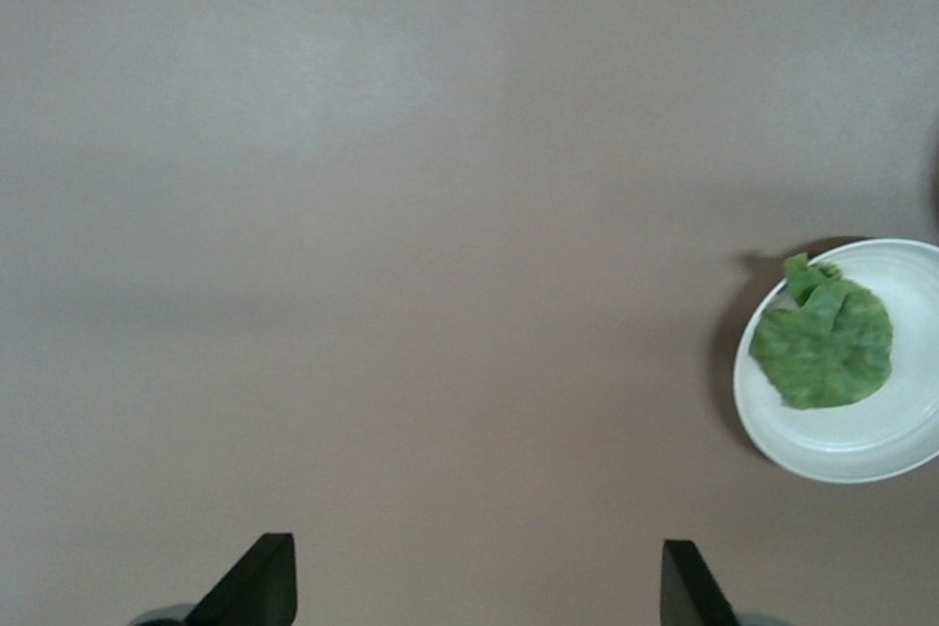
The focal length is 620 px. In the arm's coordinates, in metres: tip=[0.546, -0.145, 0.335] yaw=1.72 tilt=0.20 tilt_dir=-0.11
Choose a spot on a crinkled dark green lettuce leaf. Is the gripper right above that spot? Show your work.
Crinkled dark green lettuce leaf: at (822, 350)
Where the gripper would land: (527, 292)
Offset right in the picture: about 0.227 m
Offset up in the picture: about -0.044 m
Picture right, in the arm's axes = (cos(yaw), sin(yaw)) = (cos(1.72), sin(1.72)) = (-0.149, 0.989)
Picture up, in the arm's axes = (-sin(yaw), cos(yaw)) = (-0.989, -0.149)
Move = offset right * picture right + offset up * picture up = 0.227 * (-0.149, 0.989) + (-0.044) * (-0.989, -0.149) = (0.010, 0.231) m
Goal = tip + move = (0.546, -0.145) + (0.010, 0.231) = (0.556, 0.086) m
Distance to move = sqrt(0.010^2 + 0.231^2) = 0.231 m
Lined up (within 0.02 m)? 0.231 >= 0.02, so no
